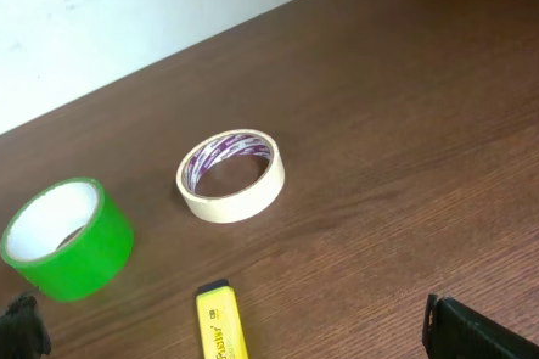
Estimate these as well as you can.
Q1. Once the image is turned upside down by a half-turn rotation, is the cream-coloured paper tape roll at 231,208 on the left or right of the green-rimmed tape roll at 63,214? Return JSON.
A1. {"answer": "left"}

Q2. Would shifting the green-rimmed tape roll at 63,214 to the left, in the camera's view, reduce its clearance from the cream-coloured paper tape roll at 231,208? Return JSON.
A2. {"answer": "no"}

